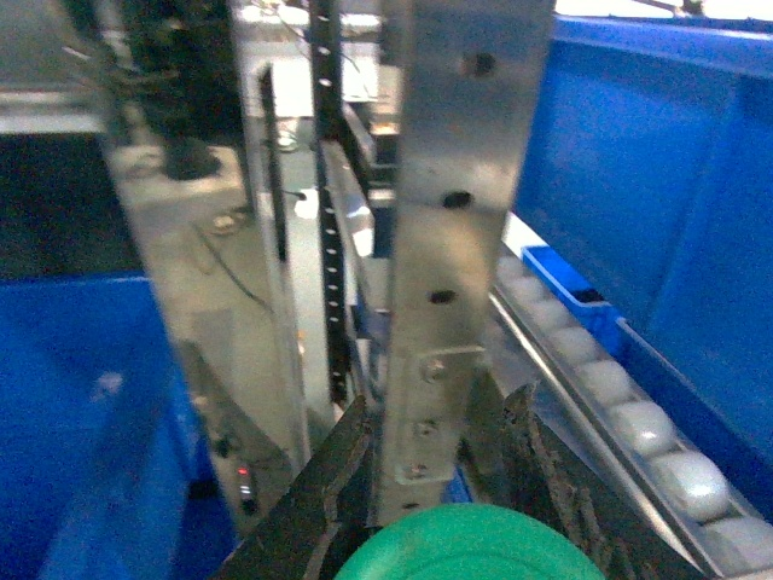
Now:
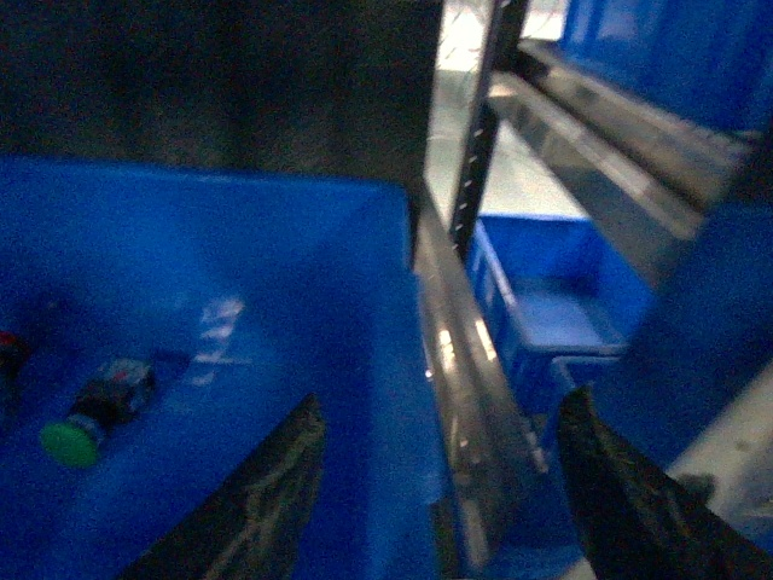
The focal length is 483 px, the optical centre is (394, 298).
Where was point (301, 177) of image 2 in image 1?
[118, 273]
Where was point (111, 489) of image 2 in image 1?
out of view
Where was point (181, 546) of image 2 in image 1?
on the gripper
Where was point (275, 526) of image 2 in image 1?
on the gripper
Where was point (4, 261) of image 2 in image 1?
out of view
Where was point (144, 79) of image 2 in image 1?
out of view
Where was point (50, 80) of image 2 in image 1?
out of view
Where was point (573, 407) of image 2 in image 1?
on the gripper
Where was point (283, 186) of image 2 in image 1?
[101, 283]
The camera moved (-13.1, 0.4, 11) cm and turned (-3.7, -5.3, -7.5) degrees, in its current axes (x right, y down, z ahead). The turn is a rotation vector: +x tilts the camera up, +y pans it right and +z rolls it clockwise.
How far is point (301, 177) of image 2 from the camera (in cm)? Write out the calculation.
Match in image 1: (118, 273)
Lens distortion: small
With the camera's turn undone = (118, 273) rotated by (3.7, 5.3, 7.5) degrees = (180, 212)
Parallax in x = 180 - 301 = -121 px
Pixels from centre = 180 - 394 = -214 px
Depth = (focal length * move right - pixels from centre * move ahead) / parallax = (483 * (-13.1) - (-214) * 11) / (-121) = (-6327.3 - (-2354)) / (-121) = -3973.3 / (-121) = 32.8 cm
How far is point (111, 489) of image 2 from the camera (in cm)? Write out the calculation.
Match in image 1: out of view, so can't triangulate
Depth ≈ 31.0 cm
